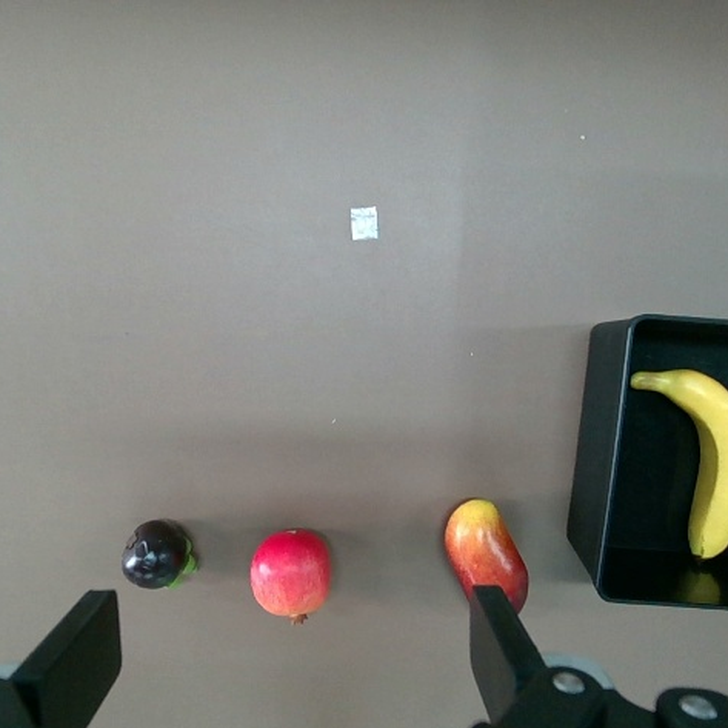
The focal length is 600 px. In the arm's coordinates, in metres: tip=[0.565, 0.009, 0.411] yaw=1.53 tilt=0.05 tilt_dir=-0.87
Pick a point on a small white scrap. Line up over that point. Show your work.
Small white scrap: at (364, 216)
Going straight down, the gripper lands at: (341, 388)
Error right in the image: about 0.023 m
Error up in the image: about 0.161 m
Image right, in the arm's axes = (cos(yaw), sin(yaw)) = (cos(1.53), sin(1.53)) = (0.041, 0.999)
Image up, in the arm's axes = (-sin(yaw), cos(yaw)) = (-0.999, 0.041)
Move = error right * image right + error up * image up = 0.023 * (0.041, 0.999) + 0.161 * (-0.999, 0.041) = (-0.160, 0.030) m
Target = tip + move = (0.565, 0.009) + (-0.160, 0.030) = (0.405, 0.039) m
Length of the move = sqrt((-0.160)^2 + 0.030^2) = 0.163 m
Lined up before moving (within 0.02 m)? 0.163 >= 0.02, so no
